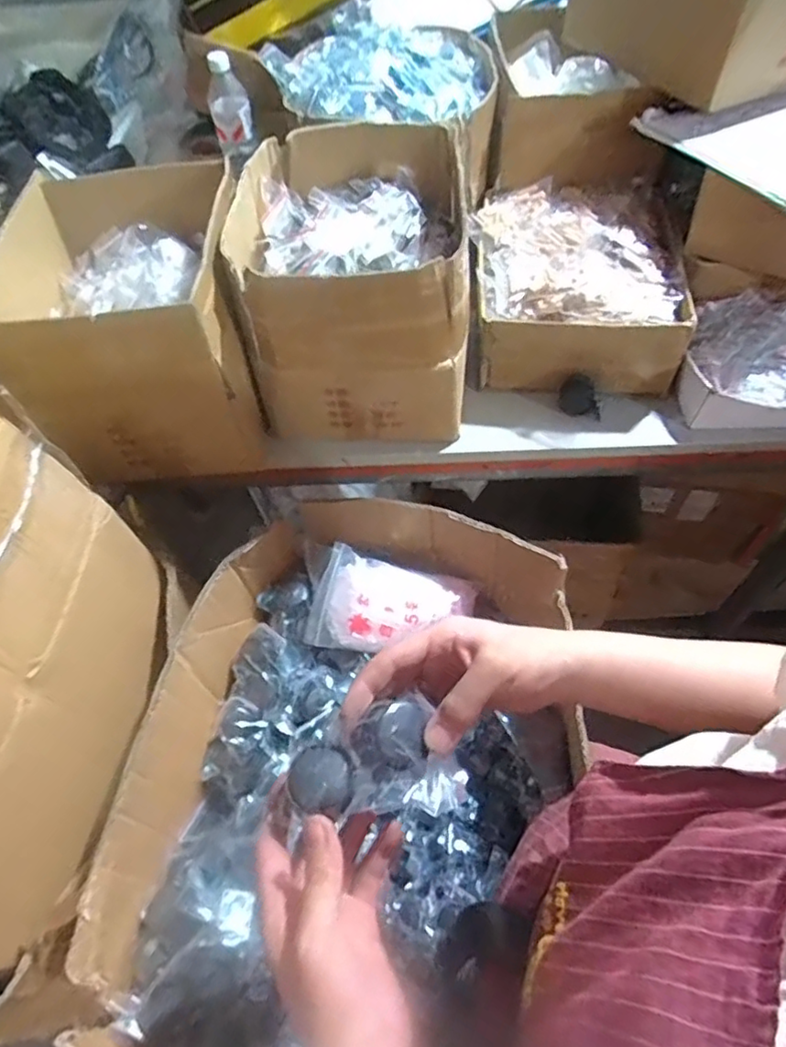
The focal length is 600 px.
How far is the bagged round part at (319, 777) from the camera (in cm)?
39.8
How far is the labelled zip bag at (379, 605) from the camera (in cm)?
78.9
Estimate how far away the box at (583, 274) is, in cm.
83.5
